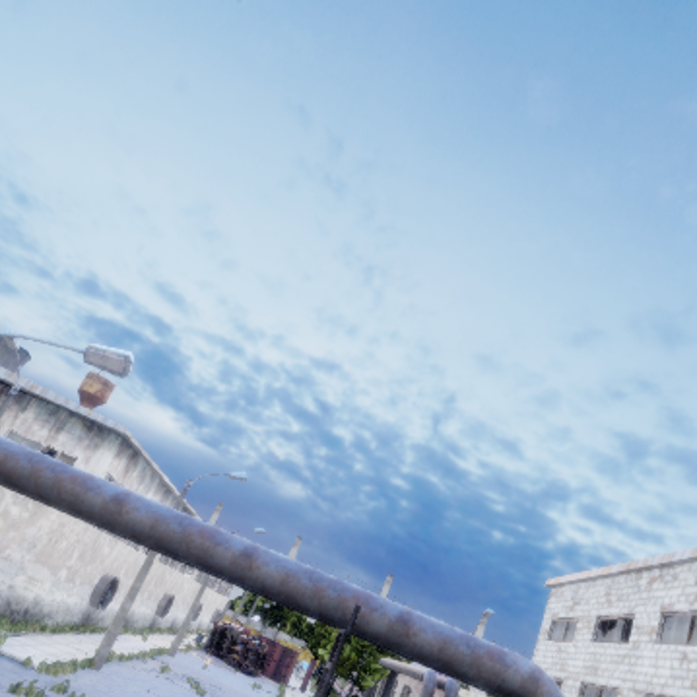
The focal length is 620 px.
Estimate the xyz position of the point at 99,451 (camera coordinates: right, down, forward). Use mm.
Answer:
(-12150, 5274, 30089)

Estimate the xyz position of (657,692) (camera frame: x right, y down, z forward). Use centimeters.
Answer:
(916, 1028, 1724)

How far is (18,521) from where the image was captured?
28.3m

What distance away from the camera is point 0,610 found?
87.2 feet

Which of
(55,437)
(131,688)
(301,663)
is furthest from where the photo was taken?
(301,663)

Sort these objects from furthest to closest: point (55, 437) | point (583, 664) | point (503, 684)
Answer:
point (55, 437) > point (583, 664) > point (503, 684)

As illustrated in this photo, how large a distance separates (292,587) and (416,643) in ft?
5.76

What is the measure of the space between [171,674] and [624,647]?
77.5 feet

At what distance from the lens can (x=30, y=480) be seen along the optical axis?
8117 mm

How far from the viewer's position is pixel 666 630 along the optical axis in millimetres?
18717

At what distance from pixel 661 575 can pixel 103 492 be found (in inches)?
748

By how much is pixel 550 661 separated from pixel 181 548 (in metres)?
23.2

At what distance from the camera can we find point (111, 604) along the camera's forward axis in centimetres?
3864

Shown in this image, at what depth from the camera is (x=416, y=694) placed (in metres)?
42.3

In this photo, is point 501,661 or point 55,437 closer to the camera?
point 501,661

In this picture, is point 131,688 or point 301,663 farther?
point 301,663

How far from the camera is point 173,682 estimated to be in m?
29.6

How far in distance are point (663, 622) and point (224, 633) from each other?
4463 cm

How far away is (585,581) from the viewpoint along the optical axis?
25300mm

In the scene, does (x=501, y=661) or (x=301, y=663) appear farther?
(x=301, y=663)

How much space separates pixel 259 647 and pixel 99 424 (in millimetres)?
28884

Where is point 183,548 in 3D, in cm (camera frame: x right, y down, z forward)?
(-216, 267, 789)

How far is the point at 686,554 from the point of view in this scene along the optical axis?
18615 millimetres
